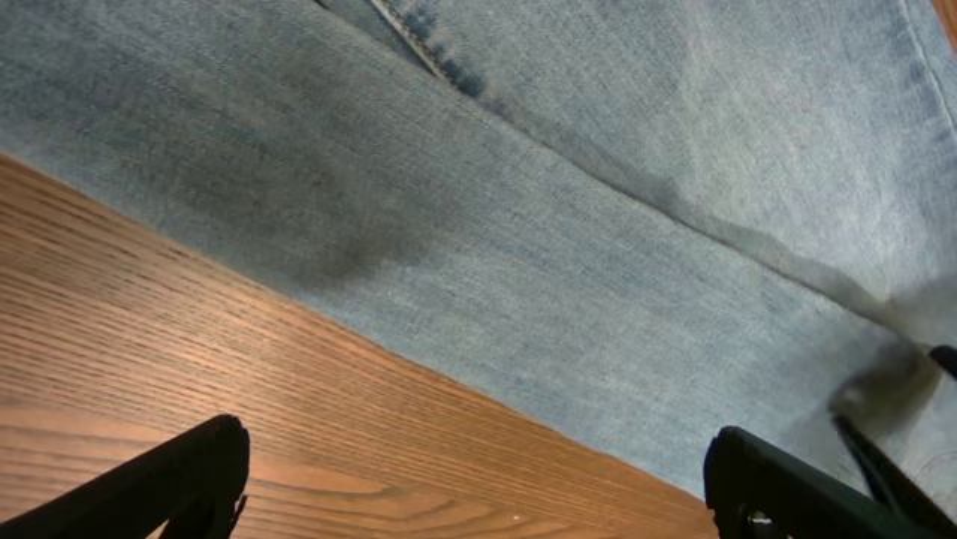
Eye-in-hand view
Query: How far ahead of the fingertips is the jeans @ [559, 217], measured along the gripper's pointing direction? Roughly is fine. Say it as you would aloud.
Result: five inches
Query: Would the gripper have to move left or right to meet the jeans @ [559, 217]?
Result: right
